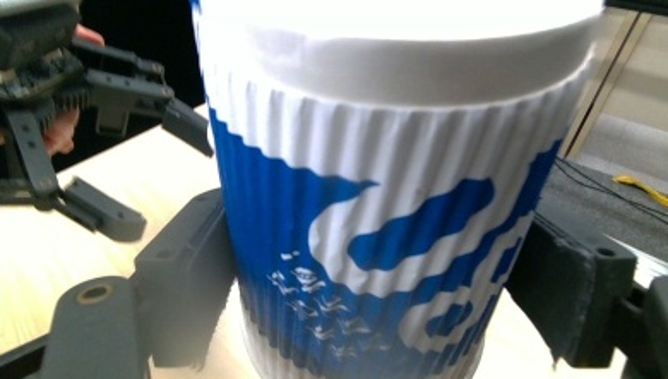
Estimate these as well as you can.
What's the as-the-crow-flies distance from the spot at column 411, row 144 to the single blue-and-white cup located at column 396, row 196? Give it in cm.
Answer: Roughly 0.7 cm.
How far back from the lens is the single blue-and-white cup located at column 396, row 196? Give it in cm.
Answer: Its depth is about 4.6 cm.
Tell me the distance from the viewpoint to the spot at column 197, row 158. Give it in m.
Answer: It's 0.597 m away.
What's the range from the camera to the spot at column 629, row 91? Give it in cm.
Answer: About 129.7 cm from the camera.
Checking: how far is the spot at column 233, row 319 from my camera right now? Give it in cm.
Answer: It's roughly 39.5 cm from the lens.
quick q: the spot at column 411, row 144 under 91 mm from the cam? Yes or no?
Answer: yes
